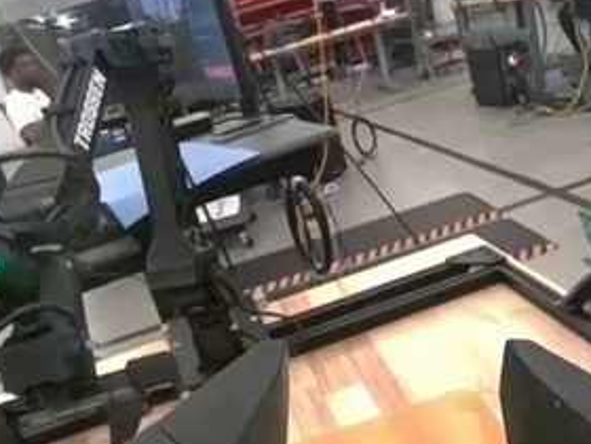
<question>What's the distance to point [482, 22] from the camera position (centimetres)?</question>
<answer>About 595.8 cm</answer>
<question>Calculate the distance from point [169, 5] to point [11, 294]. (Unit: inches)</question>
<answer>About 36.5 in</answer>
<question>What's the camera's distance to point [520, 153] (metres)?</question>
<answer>About 4.491 m</answer>
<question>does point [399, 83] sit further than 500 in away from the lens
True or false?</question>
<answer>False</answer>
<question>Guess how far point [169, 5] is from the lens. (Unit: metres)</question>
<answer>About 1.319 m</answer>
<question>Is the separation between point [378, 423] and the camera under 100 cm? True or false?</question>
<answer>True</answer>
